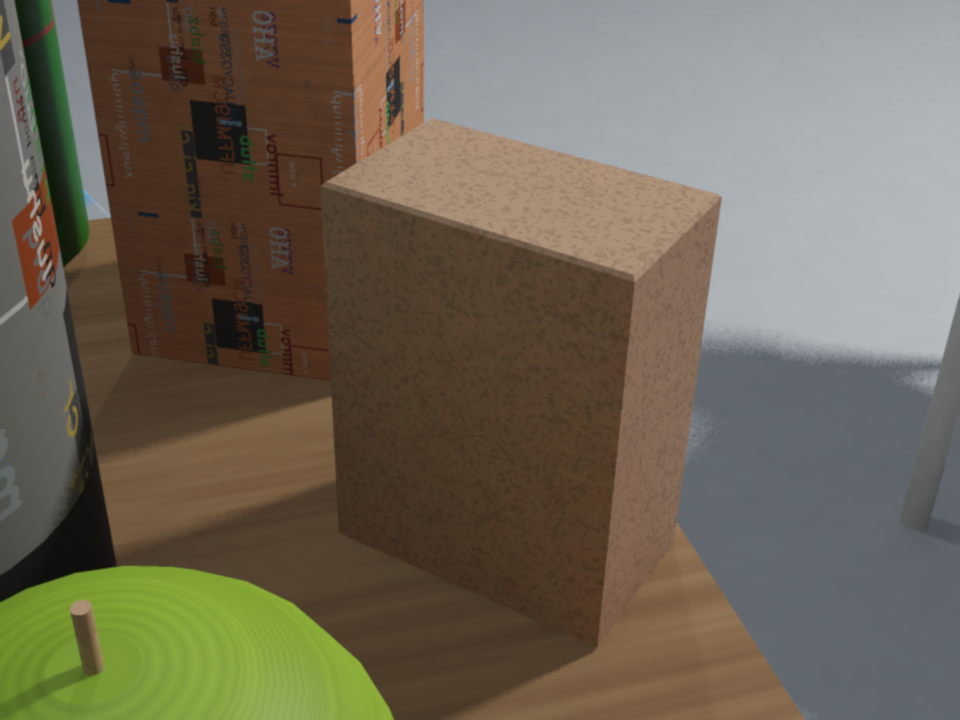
**Need depth of the spot at (396, 454) from the camera. Roughly is fine. Reply in plain English.**
The spot at (396, 454) sits about 26 centimetres away.

**If you measured from the camera, would the spot at (303, 556) or the spot at (253, 627) be closer? Reply in plain English.**
The spot at (253, 627) is nearer.

**Of the spot at (202, 255) and the box located at (514, 366), which is a longer way from the camera? Reply in plain English.**
Probably the spot at (202, 255).

**What's the range from the camera to the spot at (483, 425)? Roughly is fine. Reply in plain English.**
The spot at (483, 425) sits about 25 centimetres away.

**How far off is the spot at (180, 259) from whoever took this picture? Roughly is fine. Reply in plain English.**
That's 33 centimetres.

**how far away is the spot at (202, 255) from the box located at (514, 366)
Roughly is fine. Reply in plain English.**
I'd say 12 centimetres.

